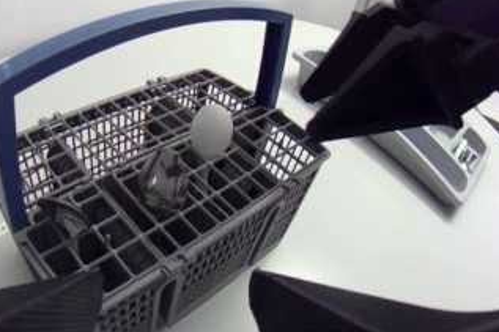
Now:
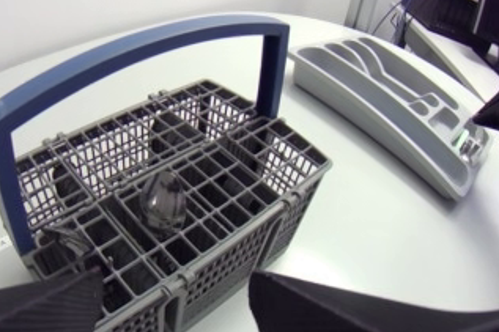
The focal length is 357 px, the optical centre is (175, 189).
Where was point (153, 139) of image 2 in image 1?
[151, 122]
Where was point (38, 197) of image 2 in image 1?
[33, 175]
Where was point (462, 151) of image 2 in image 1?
[460, 159]
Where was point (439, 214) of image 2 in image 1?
[438, 219]
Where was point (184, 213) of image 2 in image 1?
[184, 194]
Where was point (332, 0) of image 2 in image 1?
[336, 9]
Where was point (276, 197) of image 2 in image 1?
[275, 183]
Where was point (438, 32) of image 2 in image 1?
hidden
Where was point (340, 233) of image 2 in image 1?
[338, 231]
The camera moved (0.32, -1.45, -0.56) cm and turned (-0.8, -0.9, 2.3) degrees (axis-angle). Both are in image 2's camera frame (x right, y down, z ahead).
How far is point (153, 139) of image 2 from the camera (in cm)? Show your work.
Same point in image 1: (151, 122)
Lens distortion: small
With the camera's turn undone = (151, 122) rotated by (0.8, 0.9, -2.3) degrees = (154, 118)
Disparity in y = 118 - 139 = -21 px
Pixels from centre = 118 - 189 = -71 px
Depth = (focal length · move down - pixels from centre · move ahead) / disparity = (357 · (-1.45) - (-71) · (-0.56)) / (-21) = (-517.65 - 39.76) / (-21) = -557.41 / (-21) = 26.5 cm
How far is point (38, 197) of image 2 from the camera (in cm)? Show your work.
Same point in image 1: (33, 175)
Lens distortion: too large to triangulate
Estimated depth ≈ 23.1 cm
